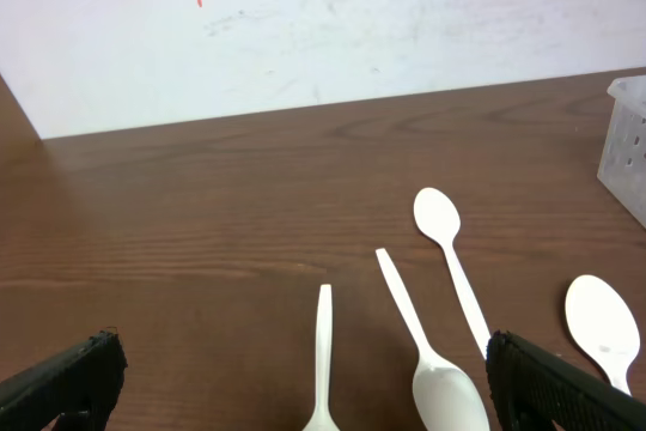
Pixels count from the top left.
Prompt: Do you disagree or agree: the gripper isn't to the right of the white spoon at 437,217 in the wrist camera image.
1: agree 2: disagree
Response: 1

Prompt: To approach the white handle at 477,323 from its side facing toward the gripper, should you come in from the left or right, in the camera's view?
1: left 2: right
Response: 1

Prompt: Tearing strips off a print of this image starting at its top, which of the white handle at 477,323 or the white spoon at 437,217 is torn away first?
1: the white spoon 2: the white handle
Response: 1

